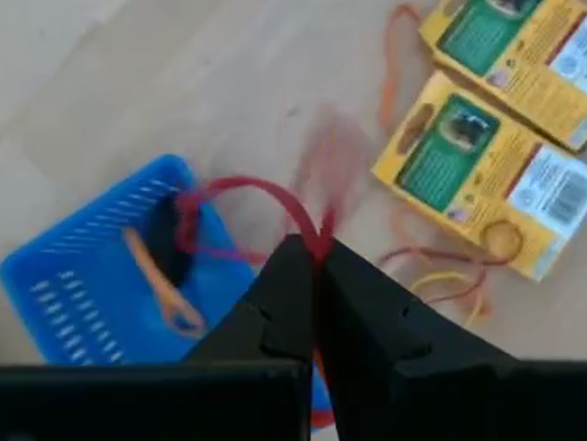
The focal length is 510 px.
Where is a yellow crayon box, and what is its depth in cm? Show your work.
Location: (481, 174)
Edge pixels: (402, 124), (573, 232)
Size in pixels = √((573 − 402)² + (232 − 124)²) = 202 px
Actual size ≈ 11.1 cm
Depth = focal length × actual size ÷ size in pixels = 510 × 11.1 ÷ 202 = 28.0 cm
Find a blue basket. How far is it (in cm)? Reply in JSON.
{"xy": [71, 277], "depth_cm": 28.9}
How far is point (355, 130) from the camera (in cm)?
30.5
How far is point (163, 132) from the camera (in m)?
0.317
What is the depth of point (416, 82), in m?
0.302
